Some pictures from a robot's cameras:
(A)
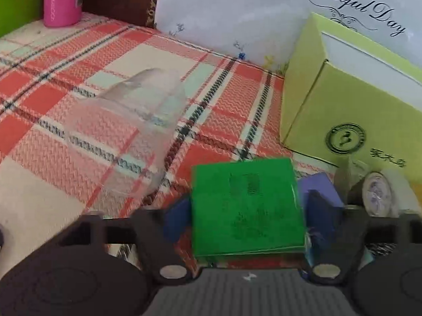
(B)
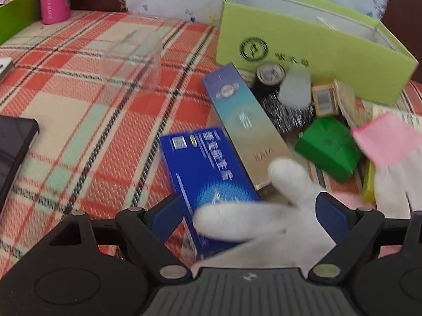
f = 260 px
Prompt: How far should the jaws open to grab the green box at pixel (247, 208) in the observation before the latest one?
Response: I'd estimate 58 mm.

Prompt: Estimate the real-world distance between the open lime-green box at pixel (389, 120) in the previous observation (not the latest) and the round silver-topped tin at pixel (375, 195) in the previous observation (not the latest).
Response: The distance is about 66 mm.

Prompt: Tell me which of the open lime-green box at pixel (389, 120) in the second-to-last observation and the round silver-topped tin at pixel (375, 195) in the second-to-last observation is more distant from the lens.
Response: The open lime-green box, it's more distant.

